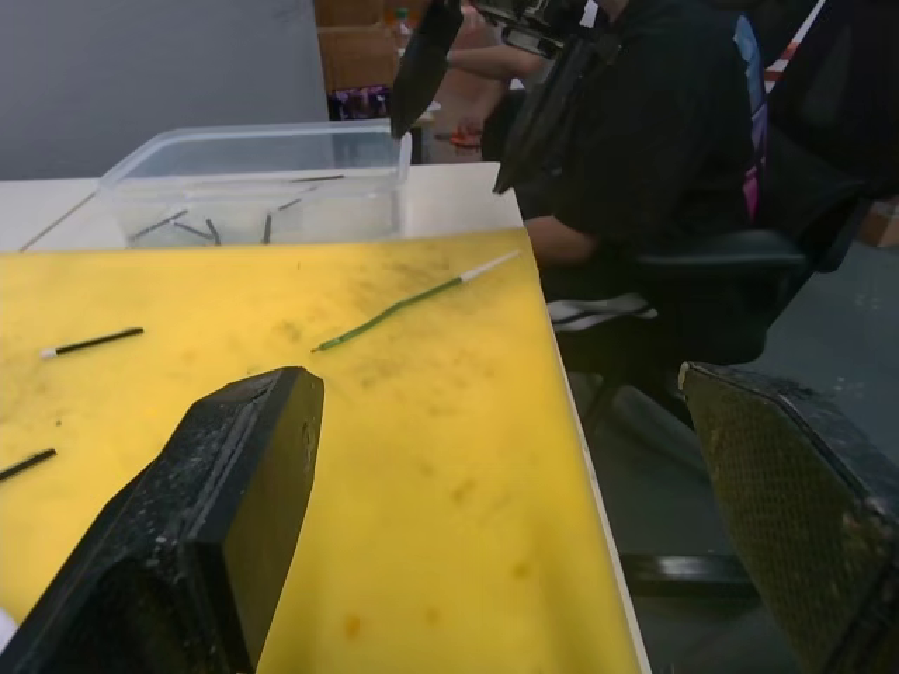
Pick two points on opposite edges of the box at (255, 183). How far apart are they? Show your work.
Physical size ~ 20.0 cm
Opposite edges: (98, 189), (404, 179)
Apparent size = sqrt((404 - 98)**2 + (189 - 179)**2) = 306 px
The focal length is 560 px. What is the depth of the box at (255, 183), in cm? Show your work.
Depth = focal length * physical size / apparent size = 560 * 20.0 / 306 = 36.6 cm
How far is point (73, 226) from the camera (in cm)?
44.4
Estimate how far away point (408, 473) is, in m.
0.218
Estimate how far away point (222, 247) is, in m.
0.385
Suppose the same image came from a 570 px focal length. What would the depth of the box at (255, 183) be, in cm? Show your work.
Depth = focal length * physical size / apparent size = 570 * 20.0 / 306 = 37.3 cm
